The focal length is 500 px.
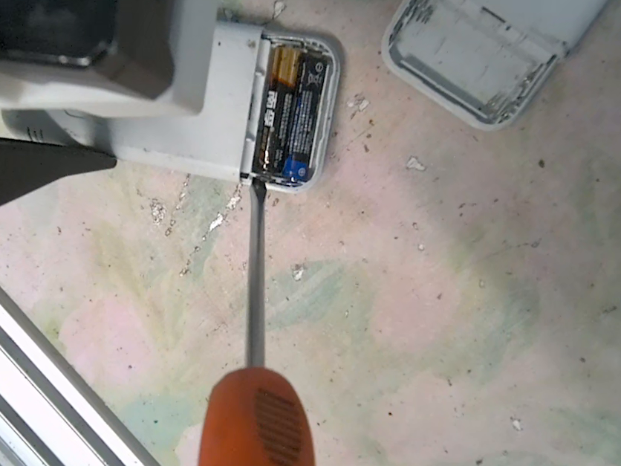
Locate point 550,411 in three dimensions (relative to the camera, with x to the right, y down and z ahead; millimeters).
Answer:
(98, 70, 225)

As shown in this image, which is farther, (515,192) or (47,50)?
(515,192)

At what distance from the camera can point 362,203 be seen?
0.688 feet

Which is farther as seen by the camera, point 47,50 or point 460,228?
point 460,228

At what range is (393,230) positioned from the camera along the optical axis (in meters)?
0.212

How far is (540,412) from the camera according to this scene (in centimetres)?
22.6

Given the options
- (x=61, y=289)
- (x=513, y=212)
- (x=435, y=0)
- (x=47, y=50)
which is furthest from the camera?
(x=61, y=289)

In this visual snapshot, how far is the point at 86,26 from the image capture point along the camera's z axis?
64 mm

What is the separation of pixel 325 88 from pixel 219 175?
54 mm

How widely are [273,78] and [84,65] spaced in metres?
0.134

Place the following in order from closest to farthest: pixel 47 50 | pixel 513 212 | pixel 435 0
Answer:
pixel 47 50, pixel 435 0, pixel 513 212

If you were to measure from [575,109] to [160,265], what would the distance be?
0.173 m

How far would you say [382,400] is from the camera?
0.230 metres

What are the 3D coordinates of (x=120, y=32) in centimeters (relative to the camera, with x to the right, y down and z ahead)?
(-2.6, -2.5, 6.5)

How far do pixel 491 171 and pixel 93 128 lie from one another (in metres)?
0.158

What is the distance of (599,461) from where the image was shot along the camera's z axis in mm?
230

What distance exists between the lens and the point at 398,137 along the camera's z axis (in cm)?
20.3

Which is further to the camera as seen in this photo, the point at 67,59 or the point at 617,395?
the point at 617,395

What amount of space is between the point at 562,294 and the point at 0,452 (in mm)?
285

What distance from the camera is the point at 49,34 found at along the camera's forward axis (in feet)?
0.211

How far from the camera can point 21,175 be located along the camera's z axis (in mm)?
146

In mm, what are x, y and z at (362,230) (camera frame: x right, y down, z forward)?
(20, -1, 212)

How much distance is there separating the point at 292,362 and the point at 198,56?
0.159 meters
